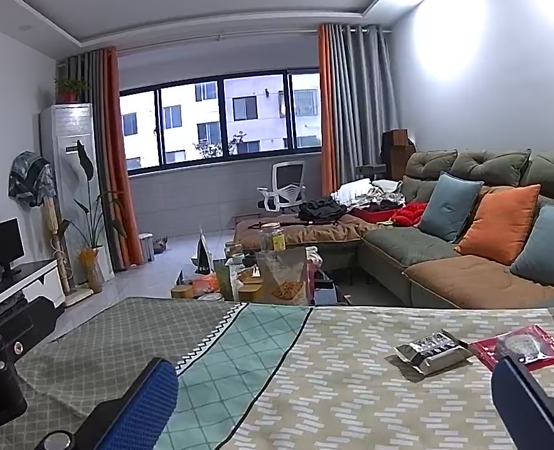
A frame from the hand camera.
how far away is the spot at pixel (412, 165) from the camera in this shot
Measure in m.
2.963 metres

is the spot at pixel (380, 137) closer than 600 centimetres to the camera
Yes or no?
yes

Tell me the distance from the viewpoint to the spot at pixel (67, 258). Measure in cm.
301.0 centimetres

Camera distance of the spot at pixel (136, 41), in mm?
3393 millimetres

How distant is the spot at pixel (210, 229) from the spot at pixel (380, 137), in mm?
2297 millimetres

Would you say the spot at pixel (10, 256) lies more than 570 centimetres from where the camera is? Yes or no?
no

